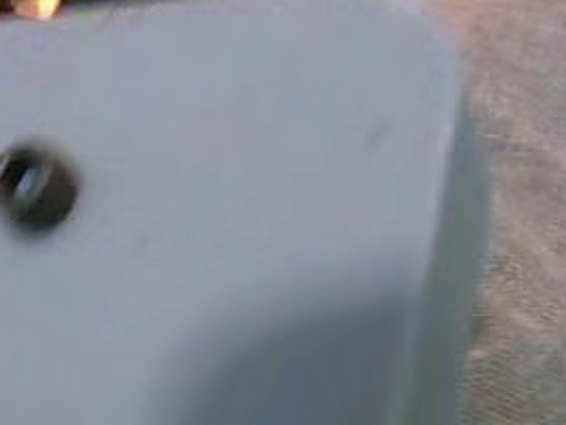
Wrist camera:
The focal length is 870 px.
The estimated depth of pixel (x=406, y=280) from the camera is 0.07 m.
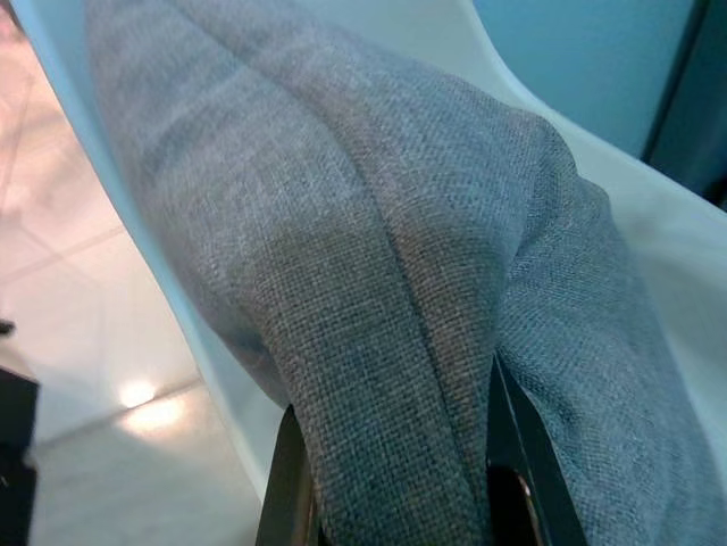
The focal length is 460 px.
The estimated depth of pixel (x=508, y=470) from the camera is 0.06 m.
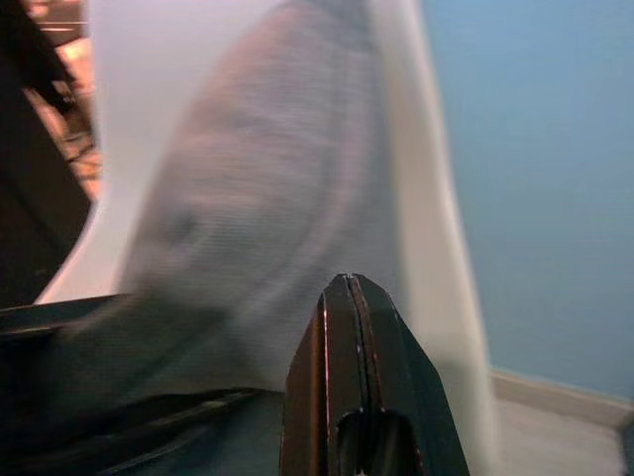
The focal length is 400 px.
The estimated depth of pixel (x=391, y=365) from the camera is 0.07 m.
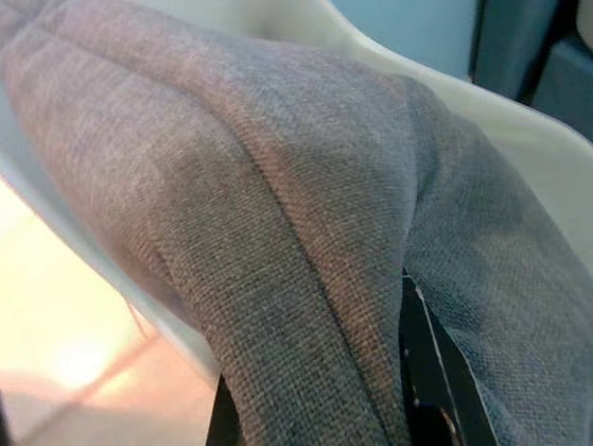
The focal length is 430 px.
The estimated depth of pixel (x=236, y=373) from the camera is 0.06 m.
